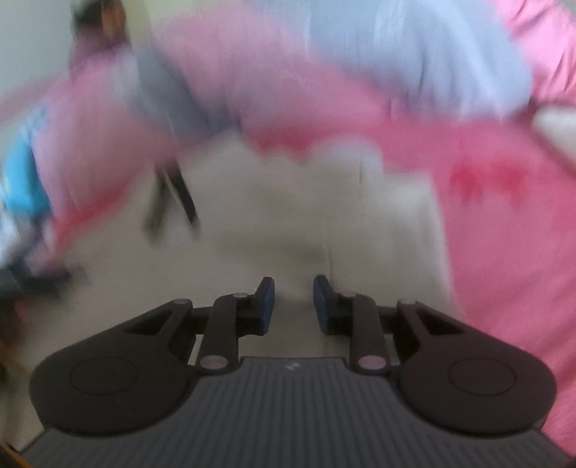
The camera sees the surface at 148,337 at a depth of 2.5 in.
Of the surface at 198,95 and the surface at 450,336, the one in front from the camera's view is the surface at 450,336.
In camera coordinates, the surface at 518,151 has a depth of 9.7 in.
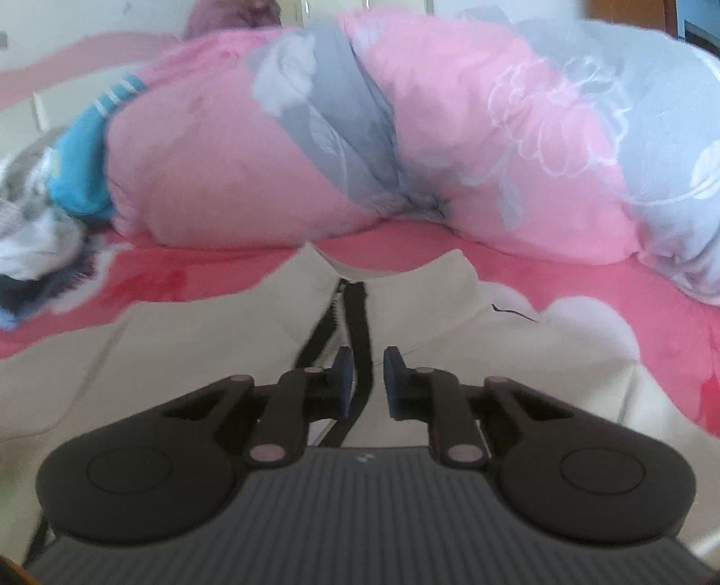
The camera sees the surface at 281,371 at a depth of 8.6 in.
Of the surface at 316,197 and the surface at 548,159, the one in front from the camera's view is the surface at 548,159.
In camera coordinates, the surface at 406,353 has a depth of 8.5 in.
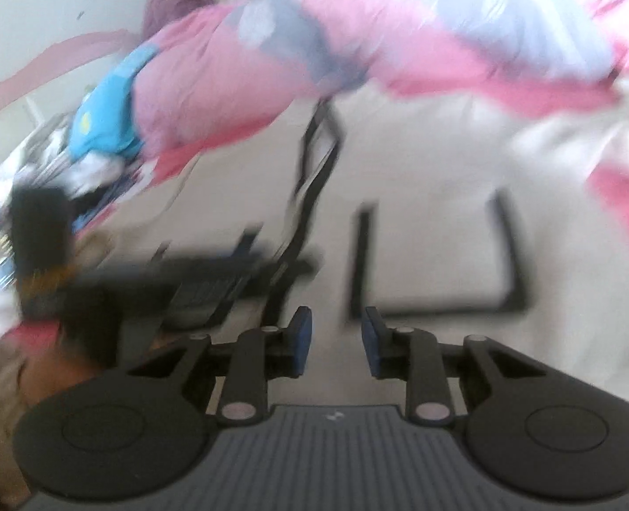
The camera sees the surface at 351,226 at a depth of 10.2 in.
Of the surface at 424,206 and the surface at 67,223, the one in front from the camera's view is the surface at 67,223.
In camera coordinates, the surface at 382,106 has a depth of 16.8 in.
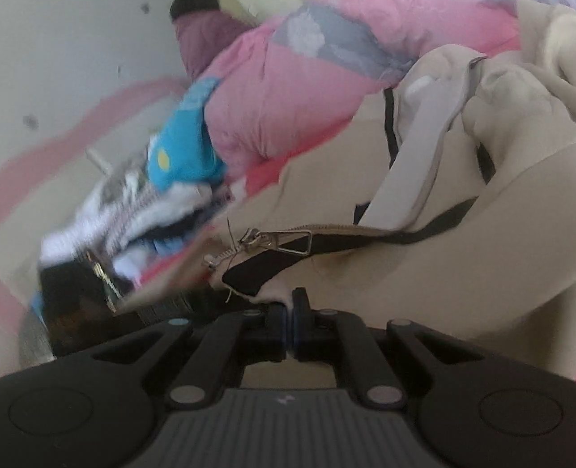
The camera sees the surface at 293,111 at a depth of 25.3 in.
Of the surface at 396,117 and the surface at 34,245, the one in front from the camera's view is the surface at 396,117.
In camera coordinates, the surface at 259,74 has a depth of 26.8 in.
